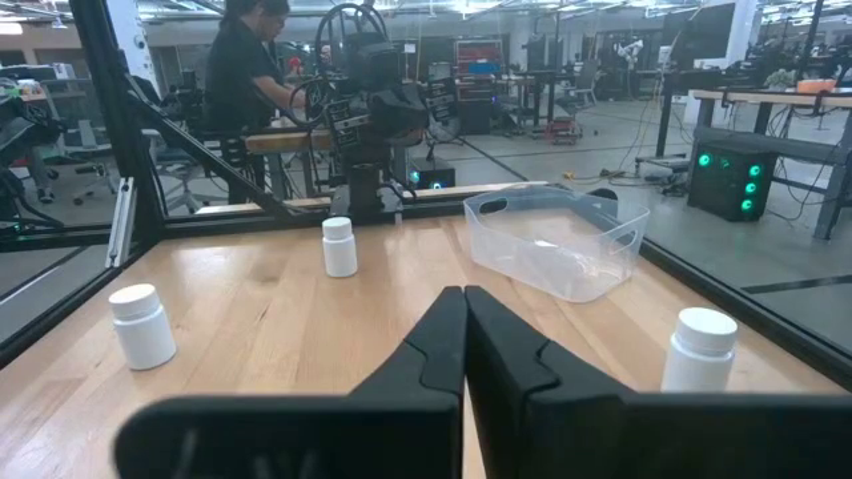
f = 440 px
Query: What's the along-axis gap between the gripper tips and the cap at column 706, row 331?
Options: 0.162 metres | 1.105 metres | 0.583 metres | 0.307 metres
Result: 0.162 metres
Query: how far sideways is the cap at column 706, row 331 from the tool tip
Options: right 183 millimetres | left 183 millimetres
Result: right 183 millimetres
